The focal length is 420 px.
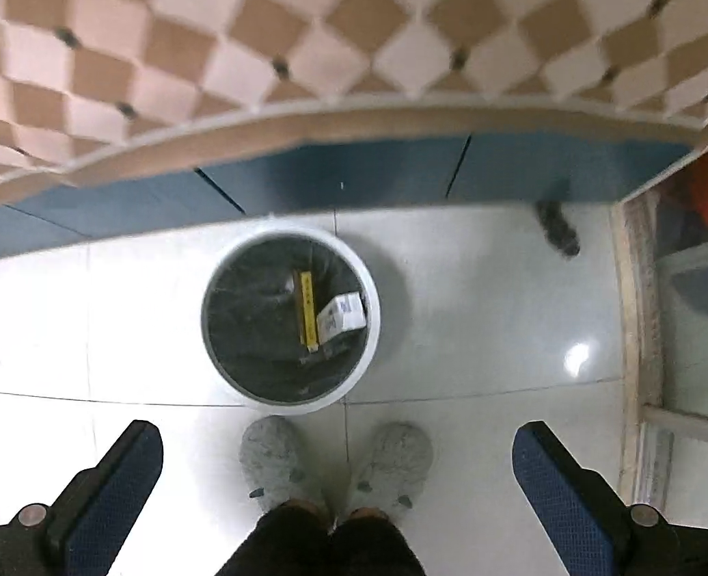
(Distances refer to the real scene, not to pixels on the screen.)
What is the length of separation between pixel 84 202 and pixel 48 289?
44.8 centimetres

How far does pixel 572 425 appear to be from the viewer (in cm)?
72.8

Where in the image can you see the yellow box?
[307, 312]

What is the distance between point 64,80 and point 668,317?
961 millimetres

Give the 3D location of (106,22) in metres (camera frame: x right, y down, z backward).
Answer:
(-0.138, -0.153, -0.174)

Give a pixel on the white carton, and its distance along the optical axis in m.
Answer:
[342, 313], 0.545 m

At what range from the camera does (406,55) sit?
0.787ft

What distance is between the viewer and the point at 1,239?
0.66 m

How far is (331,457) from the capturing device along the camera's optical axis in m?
0.76

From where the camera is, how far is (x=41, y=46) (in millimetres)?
171

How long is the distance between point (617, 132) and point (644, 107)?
0.04 metres

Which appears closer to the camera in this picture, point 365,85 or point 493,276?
point 365,85

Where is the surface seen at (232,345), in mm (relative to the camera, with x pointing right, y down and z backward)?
(-182, 86, -614)

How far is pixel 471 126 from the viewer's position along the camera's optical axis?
0.33m

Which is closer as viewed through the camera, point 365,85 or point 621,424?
point 365,85

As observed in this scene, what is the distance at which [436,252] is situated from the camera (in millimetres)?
778

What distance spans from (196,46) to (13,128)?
0.17 m

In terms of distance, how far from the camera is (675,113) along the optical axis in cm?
26.0

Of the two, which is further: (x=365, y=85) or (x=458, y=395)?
(x=458, y=395)
